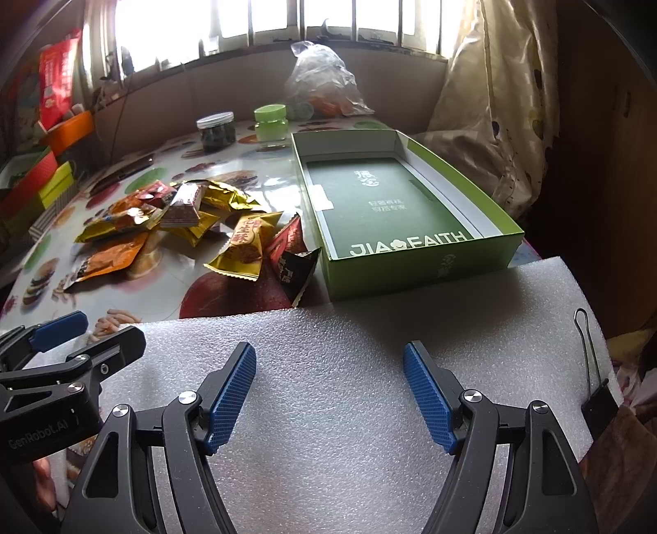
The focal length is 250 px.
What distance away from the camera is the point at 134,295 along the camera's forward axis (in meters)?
0.16

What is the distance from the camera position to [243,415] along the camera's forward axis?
10.1 centimetres

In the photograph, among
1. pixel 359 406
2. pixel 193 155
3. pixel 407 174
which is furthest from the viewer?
pixel 193 155

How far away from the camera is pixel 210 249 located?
0.19 m

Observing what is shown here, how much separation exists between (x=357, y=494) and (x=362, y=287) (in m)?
0.11

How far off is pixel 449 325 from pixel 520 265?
0.355 feet

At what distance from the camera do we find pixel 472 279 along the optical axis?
15.2 cm

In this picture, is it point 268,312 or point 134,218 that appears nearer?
point 268,312

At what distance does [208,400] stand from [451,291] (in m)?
0.14

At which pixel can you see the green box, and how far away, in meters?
[423,270], 0.142 meters

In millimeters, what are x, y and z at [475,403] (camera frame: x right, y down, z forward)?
(48, 40, 65)

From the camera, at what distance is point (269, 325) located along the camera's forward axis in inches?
5.32

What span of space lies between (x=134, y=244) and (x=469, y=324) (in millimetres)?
285

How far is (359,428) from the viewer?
0.10m

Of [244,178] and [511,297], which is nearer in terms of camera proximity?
[511,297]

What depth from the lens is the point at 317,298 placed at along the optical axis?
0.15 metres

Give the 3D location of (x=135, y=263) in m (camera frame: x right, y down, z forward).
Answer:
(-0.174, -0.014, 0.181)

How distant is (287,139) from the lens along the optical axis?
384 mm
